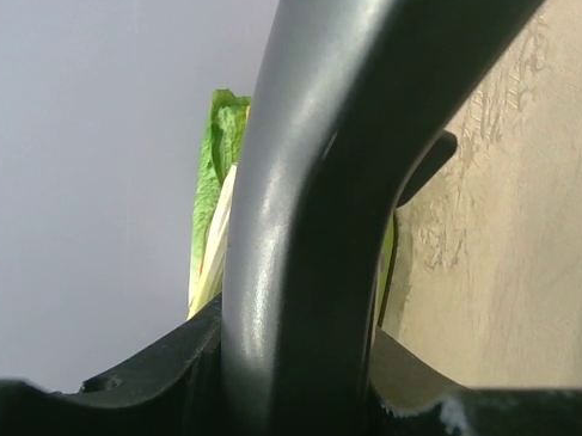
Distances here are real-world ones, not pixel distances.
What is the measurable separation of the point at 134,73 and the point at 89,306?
0.989ft

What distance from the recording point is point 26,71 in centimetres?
53.7

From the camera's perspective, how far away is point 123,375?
0.079m

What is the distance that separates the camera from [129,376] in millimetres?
79

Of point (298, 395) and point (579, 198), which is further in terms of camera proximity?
point (579, 198)

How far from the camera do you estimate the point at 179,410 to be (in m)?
0.066

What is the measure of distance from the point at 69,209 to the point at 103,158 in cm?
7.6

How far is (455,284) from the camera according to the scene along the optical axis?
29.6 cm

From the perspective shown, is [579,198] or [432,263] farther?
[432,263]

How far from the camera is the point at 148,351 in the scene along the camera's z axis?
93 millimetres

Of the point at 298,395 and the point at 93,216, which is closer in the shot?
the point at 298,395

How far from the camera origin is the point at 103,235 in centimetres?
60.0

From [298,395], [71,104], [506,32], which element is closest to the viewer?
[506,32]

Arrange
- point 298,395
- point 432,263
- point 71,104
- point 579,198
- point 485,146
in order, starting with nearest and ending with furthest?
point 298,395 → point 579,198 → point 485,146 → point 432,263 → point 71,104

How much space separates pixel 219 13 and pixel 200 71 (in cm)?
7.3

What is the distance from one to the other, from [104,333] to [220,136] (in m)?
0.323

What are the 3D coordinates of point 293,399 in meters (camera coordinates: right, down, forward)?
(0.000, 0.029, 0.074)

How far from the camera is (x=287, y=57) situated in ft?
0.210

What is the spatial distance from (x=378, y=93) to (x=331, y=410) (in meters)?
0.050

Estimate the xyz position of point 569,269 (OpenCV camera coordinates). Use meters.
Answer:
(0.130, 0.024, 0.209)

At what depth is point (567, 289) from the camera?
210 millimetres

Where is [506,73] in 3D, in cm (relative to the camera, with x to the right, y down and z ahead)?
(12.3, -8.3, 25.9)

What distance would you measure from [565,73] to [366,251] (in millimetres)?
205
